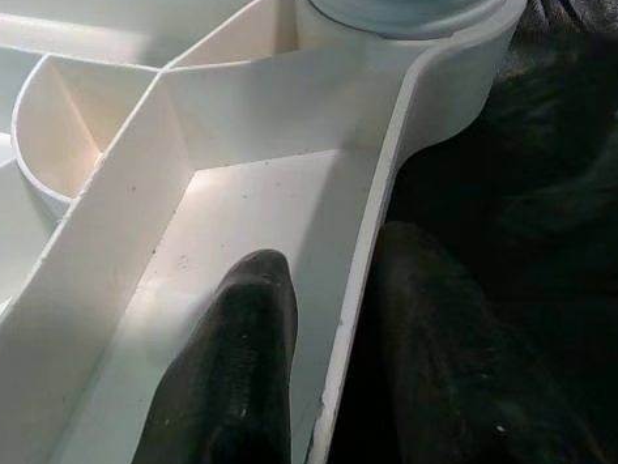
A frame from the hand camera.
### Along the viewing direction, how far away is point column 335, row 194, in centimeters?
14.4cm

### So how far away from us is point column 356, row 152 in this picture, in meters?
0.151m

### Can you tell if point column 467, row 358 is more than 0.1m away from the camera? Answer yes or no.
no

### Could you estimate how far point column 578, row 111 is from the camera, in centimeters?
15.8cm

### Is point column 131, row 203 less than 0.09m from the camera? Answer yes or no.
no

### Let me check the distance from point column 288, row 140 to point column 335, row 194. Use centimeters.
2.2cm

